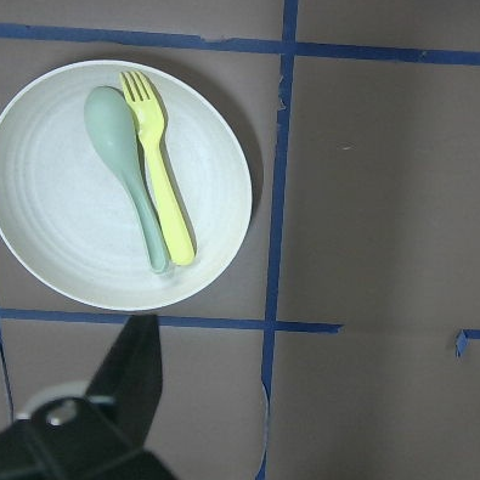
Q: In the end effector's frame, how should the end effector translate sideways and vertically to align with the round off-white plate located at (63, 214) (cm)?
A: left 19.6 cm / down 4.3 cm
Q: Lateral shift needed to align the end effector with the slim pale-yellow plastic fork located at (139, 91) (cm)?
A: left 12.6 cm
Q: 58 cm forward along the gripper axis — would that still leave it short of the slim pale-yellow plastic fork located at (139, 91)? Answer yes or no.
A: no
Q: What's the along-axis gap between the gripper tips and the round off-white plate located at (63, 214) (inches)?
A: approx. 11.2 in
